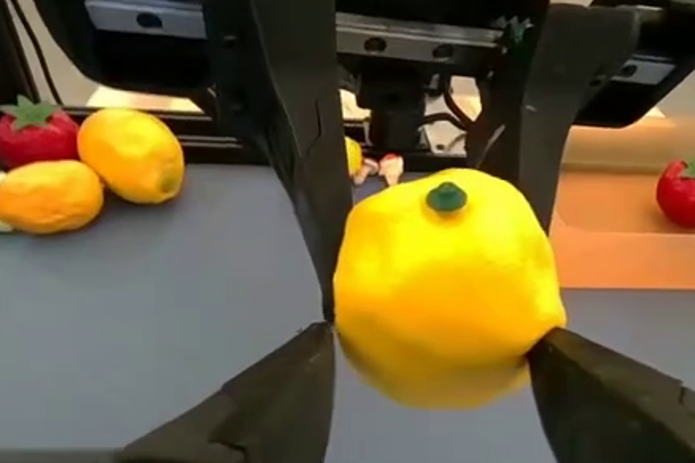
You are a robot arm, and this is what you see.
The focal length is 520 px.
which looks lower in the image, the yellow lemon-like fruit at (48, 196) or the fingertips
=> the fingertips
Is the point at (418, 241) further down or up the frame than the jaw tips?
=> up
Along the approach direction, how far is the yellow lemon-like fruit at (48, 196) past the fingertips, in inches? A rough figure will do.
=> 11 in
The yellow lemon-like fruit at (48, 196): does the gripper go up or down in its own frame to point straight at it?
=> down
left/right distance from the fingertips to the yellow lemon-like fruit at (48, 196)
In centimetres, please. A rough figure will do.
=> 26 cm left
